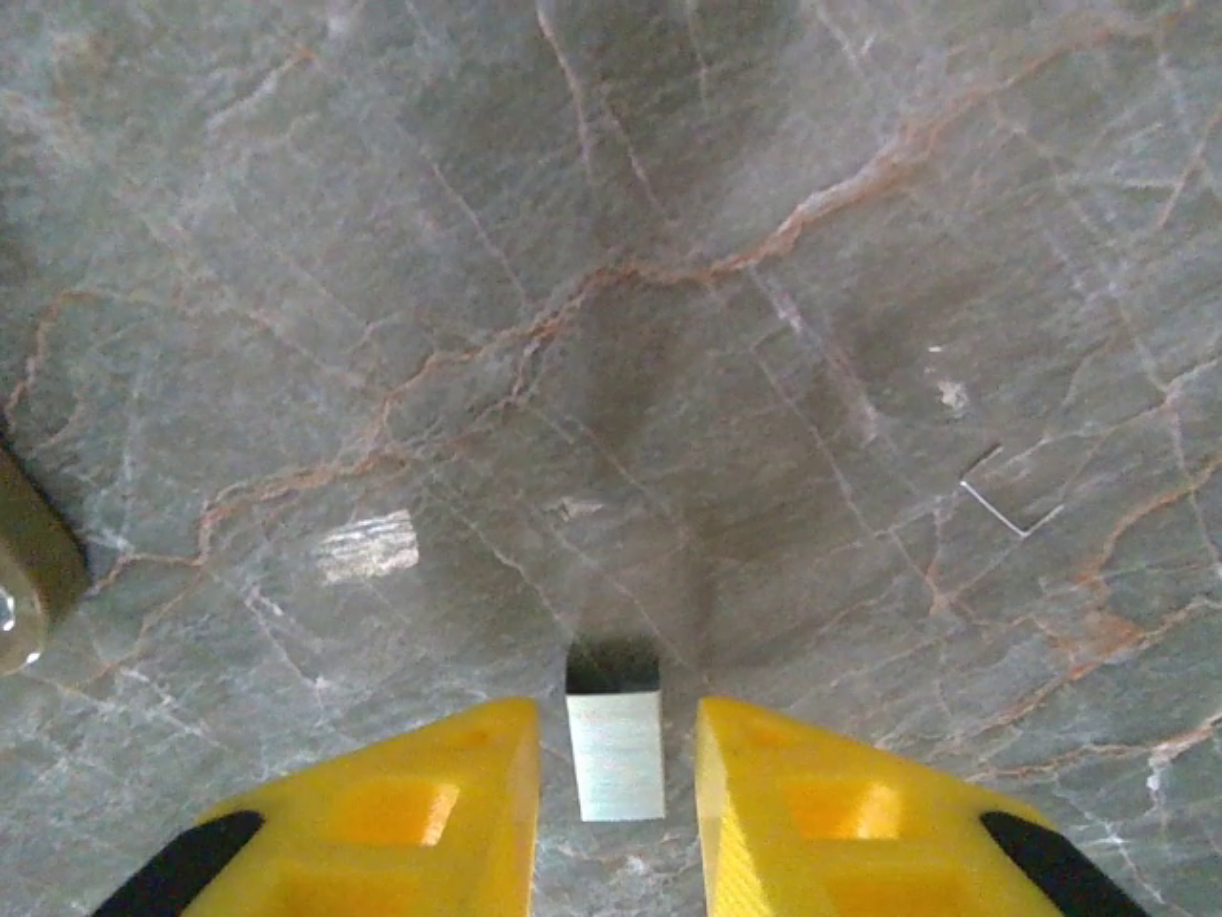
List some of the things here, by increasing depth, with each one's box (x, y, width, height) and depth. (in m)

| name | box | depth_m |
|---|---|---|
| brass metal cylinder | [0, 449, 88, 225] | 0.084 |
| silver metal block | [567, 644, 99, 177] | 0.096 |

